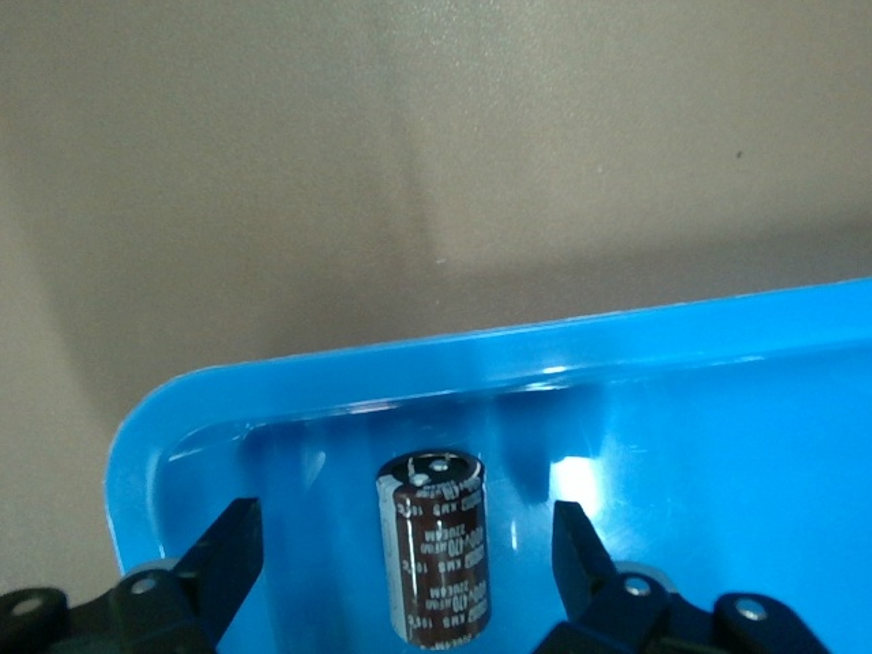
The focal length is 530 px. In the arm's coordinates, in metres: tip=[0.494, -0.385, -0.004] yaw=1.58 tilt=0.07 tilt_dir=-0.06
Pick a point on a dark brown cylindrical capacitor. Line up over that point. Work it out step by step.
Dark brown cylindrical capacitor: at (431, 491)
Going straight down, the gripper lands at: (407, 532)
Gap right in the picture ≈ 0.008 m
Gap up in the picture ≈ 0.025 m
Picture right, in the arm's axes = (cos(yaw), sin(yaw)) = (cos(1.58), sin(1.58)) = (-0.009, 1.000)
Picture up, in the arm's axes = (-sin(yaw), cos(yaw)) = (-1.000, -0.009)
Move = gap right * picture right + gap up * picture up = 0.008 * (-0.009, 1.000) + 0.025 * (-1.000, -0.009) = (-0.025, 0.008) m
Goal = tip + move = (0.494, -0.385) + (-0.025, 0.008) = (0.469, -0.377) m
Length of the move = sqrt((-0.025)^2 + 0.008^2) = 0.026 m
Lined up before the move (within 0.02 m)? 0.026 >= 0.02, so no
